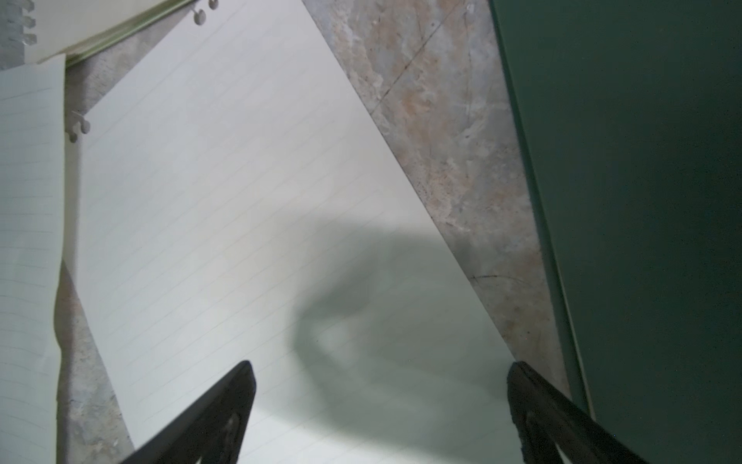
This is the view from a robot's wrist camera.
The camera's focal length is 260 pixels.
The side of the gripper that the lined off-white page at 256,242 is on is the left.
In the gripper's forward direction, the gap from the tips to the lined off-white page at 256,242 measures 0.04 m.
In the gripper frame, the vertical correction needed to align with the lined off-white page at 256,242 is 0.03 m up.
